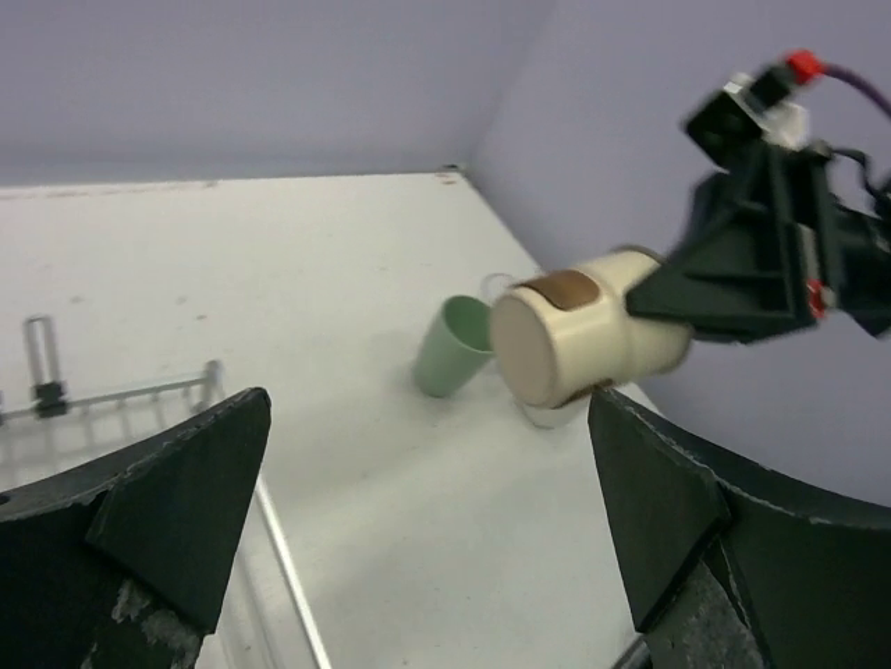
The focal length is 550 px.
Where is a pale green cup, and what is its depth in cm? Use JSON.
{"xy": [455, 349], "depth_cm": 54.8}
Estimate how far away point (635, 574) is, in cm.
11.5
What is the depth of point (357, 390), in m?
0.579
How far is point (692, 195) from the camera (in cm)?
33.5
